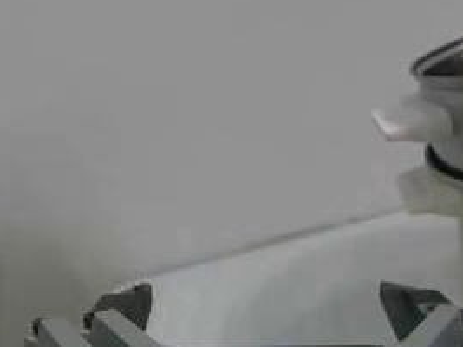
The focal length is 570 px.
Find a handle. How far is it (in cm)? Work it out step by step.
Position in the image: (415, 120)
Edge pixels: (373, 117), (449, 117)
Span in the image = 449 − 373 = 76 px
Actual span ≈ 5.6 cm
Depth = focal length × actual span / span in the image = 570 × 5.6 / 76 = 42.0 cm
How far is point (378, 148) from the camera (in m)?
0.743
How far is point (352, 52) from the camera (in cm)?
71.3
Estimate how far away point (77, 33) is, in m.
0.722
